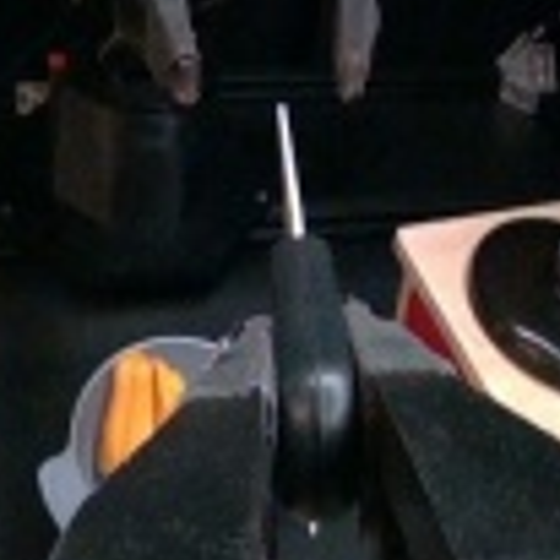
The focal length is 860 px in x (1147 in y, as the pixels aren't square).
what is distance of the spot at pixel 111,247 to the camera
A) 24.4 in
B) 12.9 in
A)
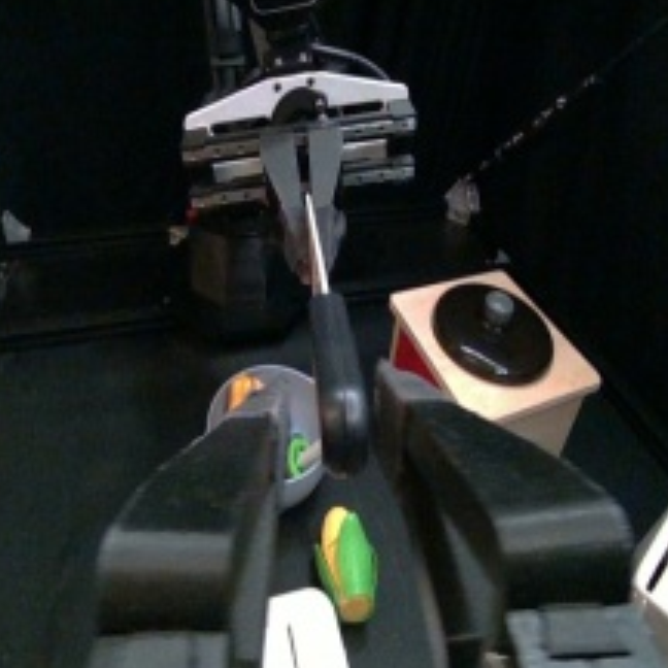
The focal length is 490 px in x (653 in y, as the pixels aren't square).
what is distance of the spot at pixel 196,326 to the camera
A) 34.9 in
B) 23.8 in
B)
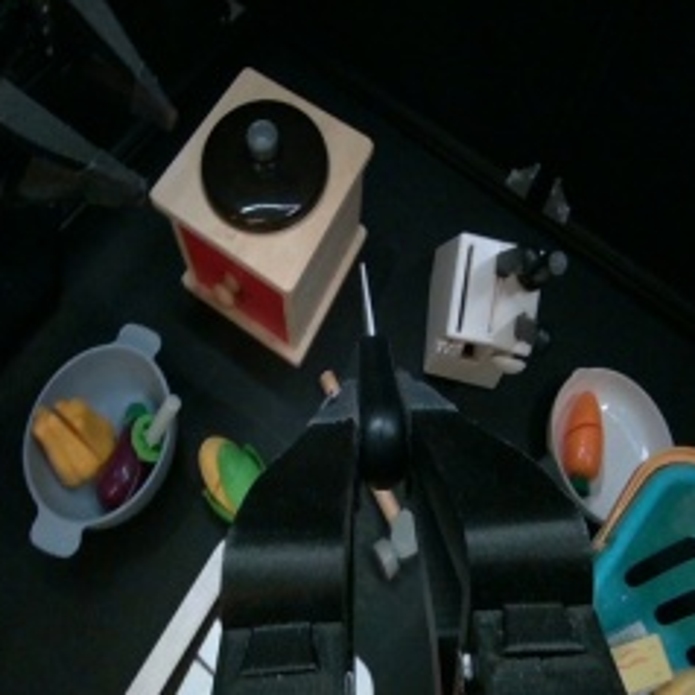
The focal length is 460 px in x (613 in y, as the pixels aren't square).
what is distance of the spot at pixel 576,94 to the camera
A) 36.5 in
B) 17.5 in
B)
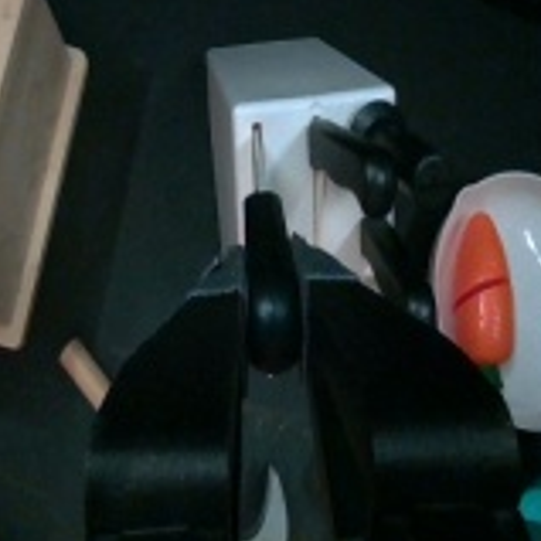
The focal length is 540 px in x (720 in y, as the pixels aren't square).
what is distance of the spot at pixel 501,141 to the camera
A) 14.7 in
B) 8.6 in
A)
